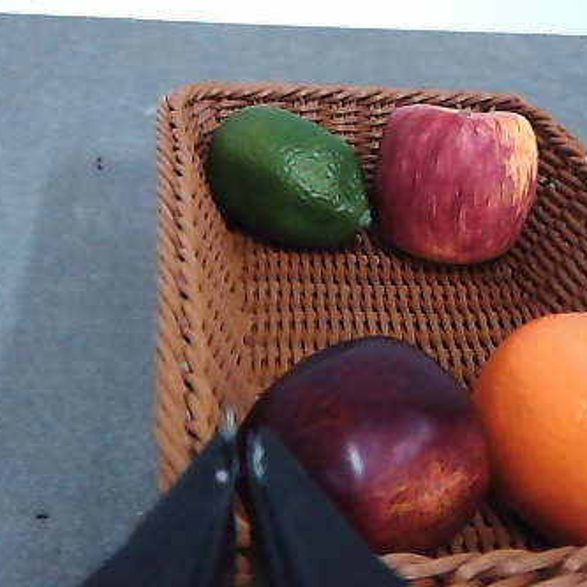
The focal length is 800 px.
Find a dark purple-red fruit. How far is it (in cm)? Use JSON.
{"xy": [371, 443], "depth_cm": 19.9}
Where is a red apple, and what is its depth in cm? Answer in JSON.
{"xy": [453, 184], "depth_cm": 33.5}
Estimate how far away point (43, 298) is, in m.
0.35
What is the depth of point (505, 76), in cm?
64.5
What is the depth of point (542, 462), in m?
0.22
